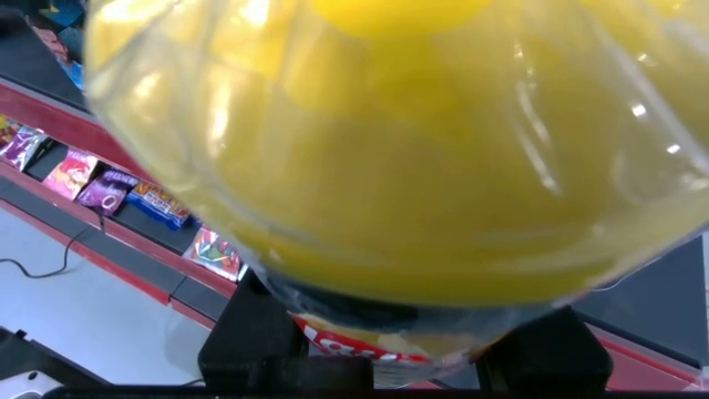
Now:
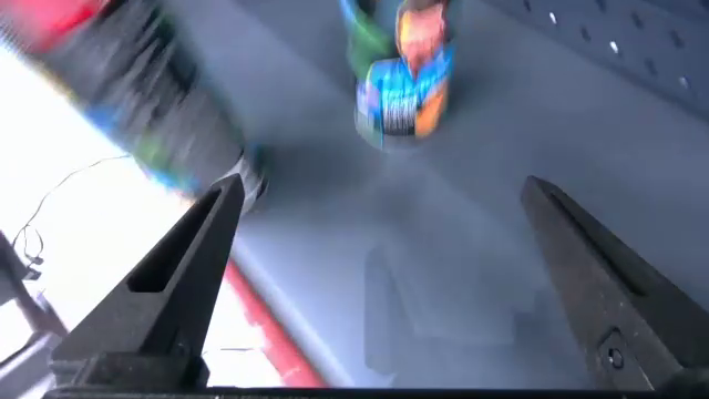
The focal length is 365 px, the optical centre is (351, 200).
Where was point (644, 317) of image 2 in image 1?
on the gripper
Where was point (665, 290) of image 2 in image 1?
on the gripper
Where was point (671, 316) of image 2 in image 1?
on the gripper
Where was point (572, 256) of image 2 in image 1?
on the gripper
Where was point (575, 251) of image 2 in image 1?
on the gripper
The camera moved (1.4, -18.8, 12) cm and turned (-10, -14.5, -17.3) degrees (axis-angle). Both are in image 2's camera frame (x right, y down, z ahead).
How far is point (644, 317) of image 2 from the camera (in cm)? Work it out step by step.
Same point in image 1: it moves with the camera, so can't triangulate
Depth ≈ 7.1 cm
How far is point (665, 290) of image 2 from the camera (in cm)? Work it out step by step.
Same point in image 1: it moves with the camera, so can't triangulate
Depth ≈ 7.7 cm
